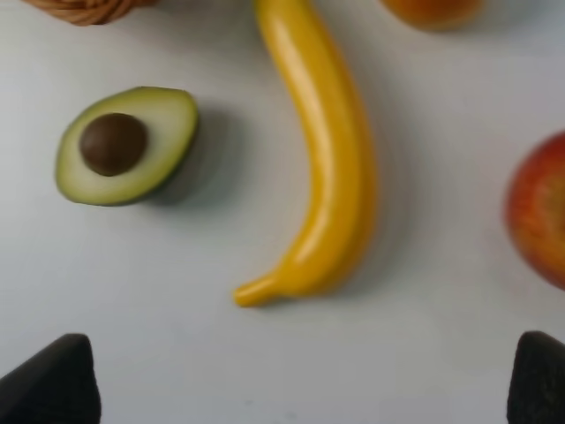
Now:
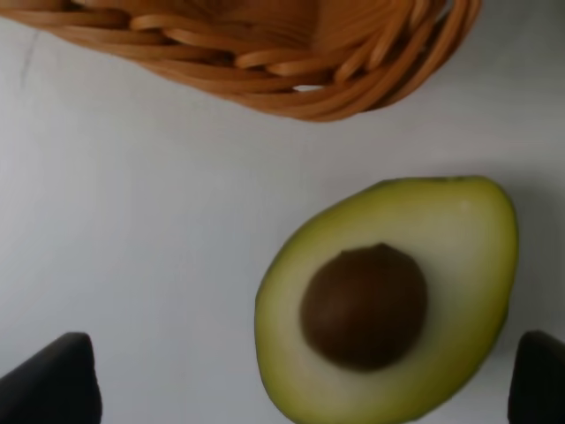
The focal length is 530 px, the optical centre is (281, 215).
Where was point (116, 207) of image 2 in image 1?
[14, 92]
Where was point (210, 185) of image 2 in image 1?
[68, 88]
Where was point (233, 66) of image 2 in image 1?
out of view
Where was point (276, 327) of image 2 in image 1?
[70, 148]
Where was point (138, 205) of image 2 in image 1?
[26, 93]
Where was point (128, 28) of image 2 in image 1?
out of view
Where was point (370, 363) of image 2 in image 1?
[109, 167]
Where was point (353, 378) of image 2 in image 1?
[100, 176]
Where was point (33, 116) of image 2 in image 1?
out of view
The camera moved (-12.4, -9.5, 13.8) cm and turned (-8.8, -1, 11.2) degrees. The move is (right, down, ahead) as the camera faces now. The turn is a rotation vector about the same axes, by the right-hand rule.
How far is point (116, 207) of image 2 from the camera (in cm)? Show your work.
Match in image 1: (14, 92)
Lens distortion: small
Without the rotation = (14, 92) rotated by (8.8, 1, -11.2) degrees = (-13, 61)
Parallax in y = 61 - 207 = -146 px
Pixels from centre = 61 - 215 = -154 px
Depth = (focal length * move down - pixels from centre * move ahead) / parallax = (530 * (-9.5) - (-154) * 13.8) / (-146) = (-5035 - (-2125.2)) / (-146) = -2909.8 / (-146) = 19.9 cm
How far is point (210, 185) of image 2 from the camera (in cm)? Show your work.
Match in image 1: (68, 88)
Lens distortion: small
Without the rotation = (68, 88) rotated by (8.8, 1, -11.2) degrees = (40, 45)
Parallax in x = 40 - 210 = -170 px
Pixels from centre = 40 - 281 = -241 px
Depth = (focal length * move right - pixels from centre * move ahead) / parallax = (530 * (-12.4) - (-241) * 13.8) / (-170) = (-6572 - (-3325.8)) / (-170) = -3246.2 / (-170) = 19.1 cm
